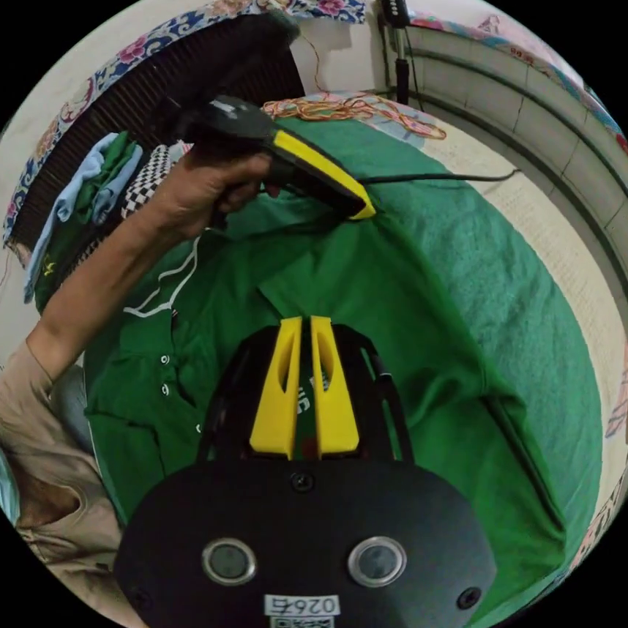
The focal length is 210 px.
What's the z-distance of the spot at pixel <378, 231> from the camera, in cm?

It's 26.7 cm away.

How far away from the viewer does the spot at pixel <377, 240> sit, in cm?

26.4 cm from the camera.

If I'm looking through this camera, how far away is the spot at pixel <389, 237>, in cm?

Maybe 25.9 cm.

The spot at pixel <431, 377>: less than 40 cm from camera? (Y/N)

Y

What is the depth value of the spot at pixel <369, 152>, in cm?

Around 35.1 cm.

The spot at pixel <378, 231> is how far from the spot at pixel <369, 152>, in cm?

My estimate is 24.3 cm.

